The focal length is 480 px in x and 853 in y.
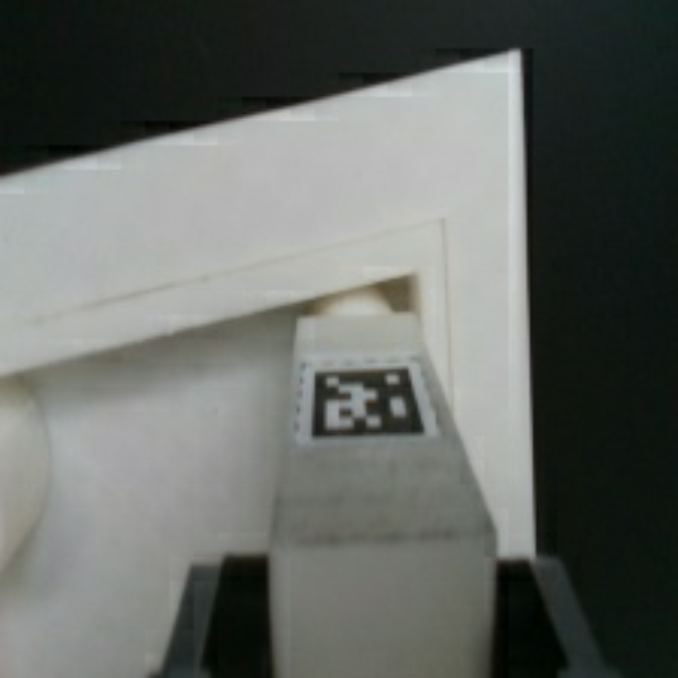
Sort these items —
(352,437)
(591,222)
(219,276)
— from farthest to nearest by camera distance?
(591,222)
(219,276)
(352,437)

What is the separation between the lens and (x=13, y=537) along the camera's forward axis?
139 mm

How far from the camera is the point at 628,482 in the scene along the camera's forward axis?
0.163 meters

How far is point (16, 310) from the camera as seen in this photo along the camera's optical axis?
0.121m

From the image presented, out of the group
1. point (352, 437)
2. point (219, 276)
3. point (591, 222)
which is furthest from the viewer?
point (591, 222)

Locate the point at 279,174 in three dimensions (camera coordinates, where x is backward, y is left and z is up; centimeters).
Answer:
(-11.8, 1.6, 2.2)

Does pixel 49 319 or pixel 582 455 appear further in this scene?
pixel 582 455

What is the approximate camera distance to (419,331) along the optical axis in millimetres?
122

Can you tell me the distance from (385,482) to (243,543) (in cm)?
10.1

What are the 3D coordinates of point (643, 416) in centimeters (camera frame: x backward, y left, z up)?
(-15.9, -9.9, -1.5)

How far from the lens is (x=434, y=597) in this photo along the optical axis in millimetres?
66

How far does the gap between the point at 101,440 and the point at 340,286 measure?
88 mm

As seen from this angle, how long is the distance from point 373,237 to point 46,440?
0.368ft

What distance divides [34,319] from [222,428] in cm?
5.5

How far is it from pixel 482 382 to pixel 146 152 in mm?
91

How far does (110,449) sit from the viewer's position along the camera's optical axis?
0.509 feet

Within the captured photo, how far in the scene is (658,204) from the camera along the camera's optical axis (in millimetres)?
149

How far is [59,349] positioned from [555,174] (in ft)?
0.470

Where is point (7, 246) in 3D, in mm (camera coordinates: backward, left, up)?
(-119, 83, 12)

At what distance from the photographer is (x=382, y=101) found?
4.57 inches

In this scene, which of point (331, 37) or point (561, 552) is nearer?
point (331, 37)

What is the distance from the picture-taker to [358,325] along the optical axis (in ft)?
0.400

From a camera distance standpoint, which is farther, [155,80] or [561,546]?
[561,546]
